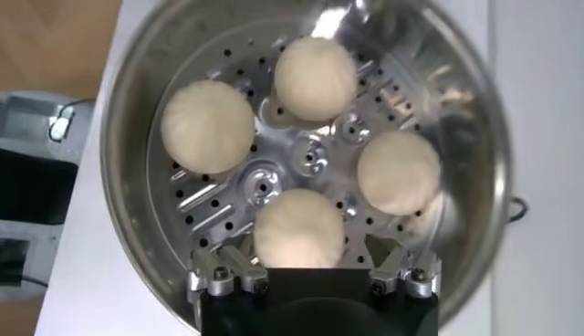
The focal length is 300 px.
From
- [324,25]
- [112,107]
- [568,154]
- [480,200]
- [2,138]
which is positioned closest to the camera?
[112,107]

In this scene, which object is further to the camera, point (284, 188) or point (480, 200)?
point (284, 188)

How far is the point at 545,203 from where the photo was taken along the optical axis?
0.45 metres

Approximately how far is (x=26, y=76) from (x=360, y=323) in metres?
1.46

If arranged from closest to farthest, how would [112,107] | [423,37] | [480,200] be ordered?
[112,107]
[480,200]
[423,37]

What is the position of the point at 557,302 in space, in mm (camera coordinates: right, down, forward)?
(389, 197, 440)

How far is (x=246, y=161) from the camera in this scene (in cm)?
26.4

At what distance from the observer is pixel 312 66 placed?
24.2 centimetres

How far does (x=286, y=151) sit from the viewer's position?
27.2cm

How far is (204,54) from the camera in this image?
266mm

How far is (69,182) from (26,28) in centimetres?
75.6

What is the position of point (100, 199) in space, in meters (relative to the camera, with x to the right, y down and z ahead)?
(-0.244, 0.038, 0.371)

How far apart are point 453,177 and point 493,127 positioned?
50 mm

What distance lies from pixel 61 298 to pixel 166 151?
0.26 metres

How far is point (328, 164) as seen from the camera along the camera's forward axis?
276 millimetres

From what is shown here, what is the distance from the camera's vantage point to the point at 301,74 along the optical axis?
243mm

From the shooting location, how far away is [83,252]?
358 millimetres

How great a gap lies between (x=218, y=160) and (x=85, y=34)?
129.2 cm

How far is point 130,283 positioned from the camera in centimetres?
36.0

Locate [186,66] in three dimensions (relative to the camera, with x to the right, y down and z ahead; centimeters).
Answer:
(-9.5, -8.9, 25.8)

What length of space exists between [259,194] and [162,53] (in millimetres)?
135

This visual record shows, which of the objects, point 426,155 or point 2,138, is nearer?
point 426,155

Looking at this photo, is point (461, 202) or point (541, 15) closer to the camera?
point (461, 202)
